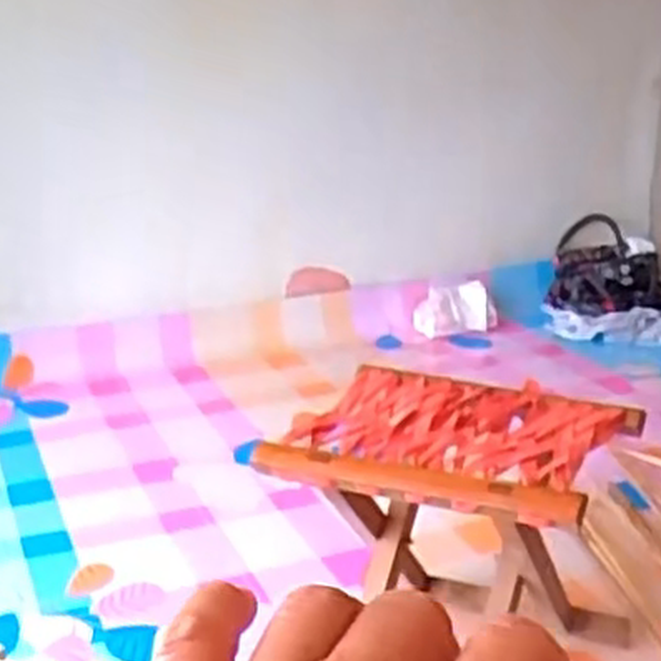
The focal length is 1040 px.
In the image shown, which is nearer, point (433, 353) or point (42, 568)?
point (42, 568)

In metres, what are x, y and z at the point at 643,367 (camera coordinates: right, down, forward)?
(0.503, 0.059, 1.685)

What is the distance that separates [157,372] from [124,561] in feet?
1.846

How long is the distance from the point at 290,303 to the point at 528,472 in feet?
3.412

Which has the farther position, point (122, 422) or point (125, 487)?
point (122, 422)

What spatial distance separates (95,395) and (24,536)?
41.7cm

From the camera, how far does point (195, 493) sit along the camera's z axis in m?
1.331

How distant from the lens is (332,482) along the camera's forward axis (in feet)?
2.814

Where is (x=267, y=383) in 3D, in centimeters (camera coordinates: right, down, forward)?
(-10.6, 8.9, 173.6)

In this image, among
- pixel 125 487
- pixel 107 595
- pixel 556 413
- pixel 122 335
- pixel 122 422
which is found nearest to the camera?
pixel 556 413

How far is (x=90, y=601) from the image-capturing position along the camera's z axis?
3.585 feet

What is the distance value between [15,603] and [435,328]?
977 millimetres

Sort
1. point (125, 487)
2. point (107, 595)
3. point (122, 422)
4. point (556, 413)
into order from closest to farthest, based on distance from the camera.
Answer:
point (556, 413), point (107, 595), point (125, 487), point (122, 422)

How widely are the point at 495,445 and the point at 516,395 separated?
4.44 inches

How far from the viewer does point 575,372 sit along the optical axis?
168.9 centimetres

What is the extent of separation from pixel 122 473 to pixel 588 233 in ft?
3.345

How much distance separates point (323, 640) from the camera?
20.7 cm

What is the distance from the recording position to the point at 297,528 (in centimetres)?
125.2

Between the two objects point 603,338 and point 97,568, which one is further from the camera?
point 603,338

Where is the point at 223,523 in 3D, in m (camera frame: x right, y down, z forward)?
(-0.131, 0.238, 1.272)

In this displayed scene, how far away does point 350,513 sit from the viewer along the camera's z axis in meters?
0.944

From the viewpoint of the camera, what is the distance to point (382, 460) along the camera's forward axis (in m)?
0.865

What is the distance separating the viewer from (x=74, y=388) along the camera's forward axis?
165.5 centimetres
